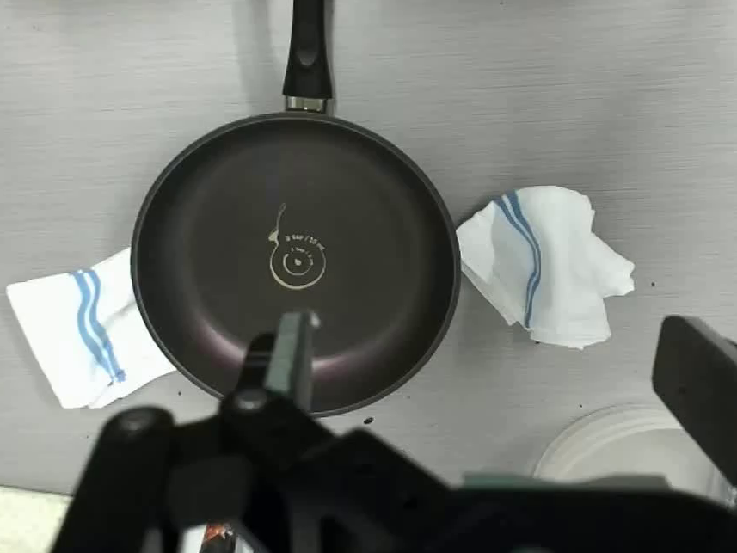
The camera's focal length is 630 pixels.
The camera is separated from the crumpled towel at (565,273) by 25.9 inches.
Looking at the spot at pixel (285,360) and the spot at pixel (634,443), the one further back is the spot at pixel (634,443).
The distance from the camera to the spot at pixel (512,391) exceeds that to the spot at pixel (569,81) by 5.0 inches.
